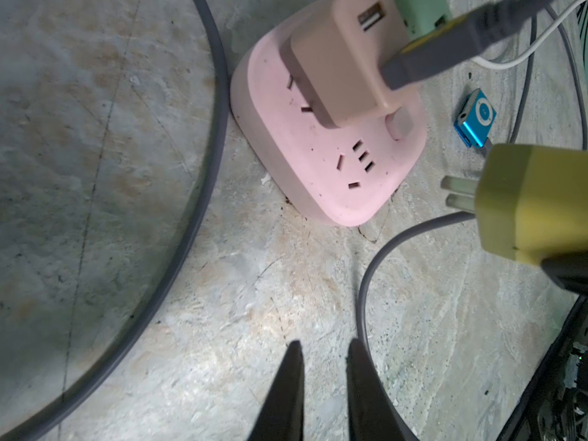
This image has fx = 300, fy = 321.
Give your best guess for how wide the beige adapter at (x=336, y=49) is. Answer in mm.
51 mm.
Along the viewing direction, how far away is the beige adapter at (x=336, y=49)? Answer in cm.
10.0 cm.
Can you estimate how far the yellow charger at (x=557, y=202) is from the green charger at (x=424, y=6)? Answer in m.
0.077 m.
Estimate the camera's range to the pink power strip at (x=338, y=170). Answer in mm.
145 mm.
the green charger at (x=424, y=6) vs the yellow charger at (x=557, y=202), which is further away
The green charger.
